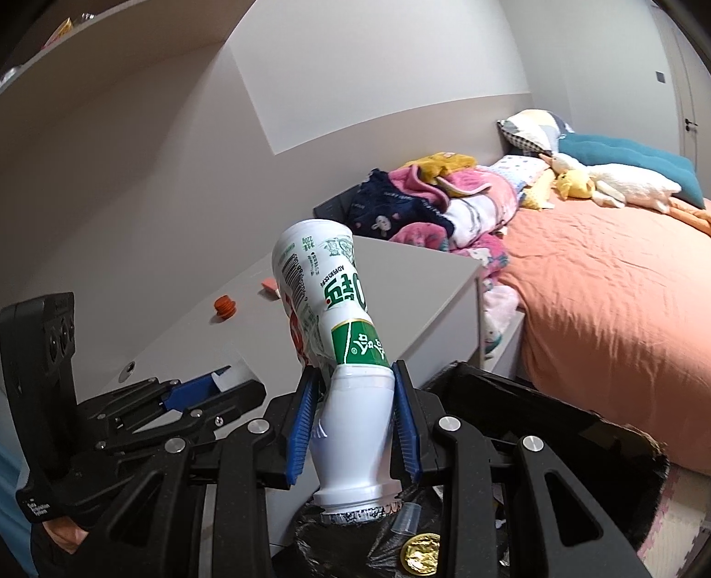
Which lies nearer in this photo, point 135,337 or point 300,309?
point 300,309

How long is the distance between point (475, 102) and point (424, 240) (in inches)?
45.55

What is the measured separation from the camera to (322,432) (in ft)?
0.291

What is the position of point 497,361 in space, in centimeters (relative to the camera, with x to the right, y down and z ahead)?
(34.2, 17.2, 60.5)

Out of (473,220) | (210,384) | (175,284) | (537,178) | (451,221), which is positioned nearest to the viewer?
(210,384)

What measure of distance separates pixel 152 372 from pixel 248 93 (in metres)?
0.671

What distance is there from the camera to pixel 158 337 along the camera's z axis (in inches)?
21.75

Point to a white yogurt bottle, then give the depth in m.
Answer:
(339, 322), 0.110 m

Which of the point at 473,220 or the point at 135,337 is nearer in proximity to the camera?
the point at 135,337

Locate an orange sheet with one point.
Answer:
[619,303]

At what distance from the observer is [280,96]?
58.8cm

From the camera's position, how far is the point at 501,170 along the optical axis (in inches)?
47.36

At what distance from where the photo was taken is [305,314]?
118mm

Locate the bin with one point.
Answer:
[583, 433]

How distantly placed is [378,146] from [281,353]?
0.748 m

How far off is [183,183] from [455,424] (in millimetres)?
662

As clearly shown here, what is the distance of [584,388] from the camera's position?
1.871ft

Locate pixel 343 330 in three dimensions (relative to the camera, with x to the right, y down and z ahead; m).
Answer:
(-0.005, 0.016, 0.108)

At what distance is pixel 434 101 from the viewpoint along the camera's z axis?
96.0 cm

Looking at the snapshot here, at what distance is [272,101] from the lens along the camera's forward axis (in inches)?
22.92
